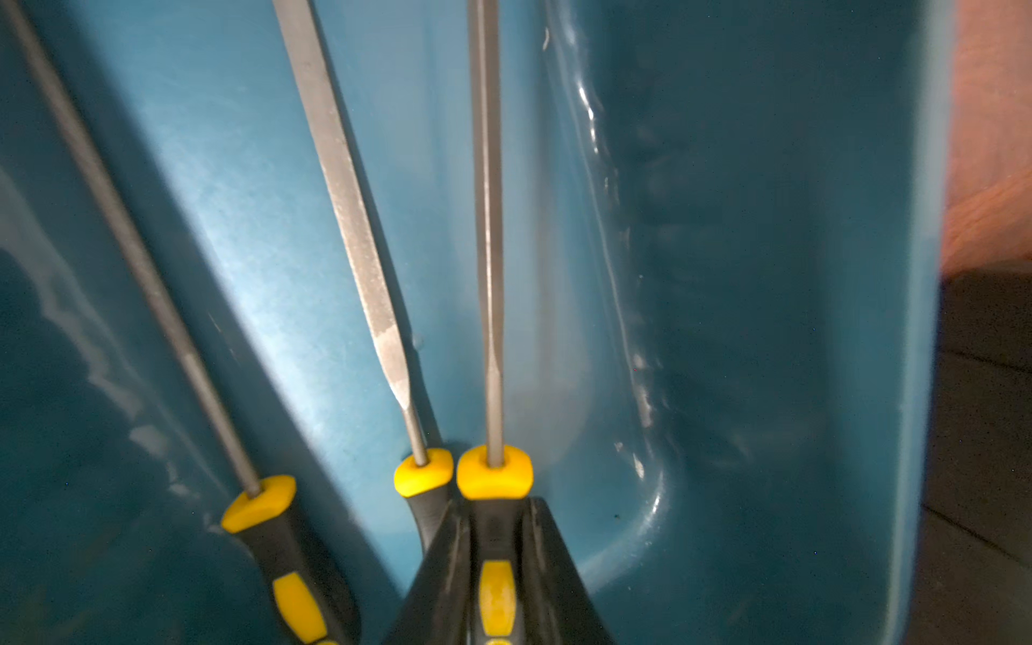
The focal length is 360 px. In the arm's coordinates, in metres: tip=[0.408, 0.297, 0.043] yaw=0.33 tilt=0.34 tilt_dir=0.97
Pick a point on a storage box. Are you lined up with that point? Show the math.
Storage box: at (725, 278)
Spot straight below the gripper: (506, 525)
Gap right in the image ≈ 0.051 m
Gap up in the image ≈ 0.061 m
Image right, in the arm's axes = (cos(yaw), sin(yaw)) = (cos(0.33), sin(0.33)) = (0.946, 0.324)
Image up, in the arm's axes = (-sin(yaw), cos(yaw)) = (-0.324, 0.946)
Move = gap right · image right + gap up · image up = 0.051 · (0.946, 0.324) + 0.061 · (-0.324, 0.946) = (0.028, 0.074) m
Goal = tip + move = (0.408, 0.297) + (0.028, 0.074) = (0.436, 0.371) m
Distance to move = √(0.028² + 0.074²) = 0.079 m
Lined up (within 0.02 m)? 0.079 ≥ 0.02, so no
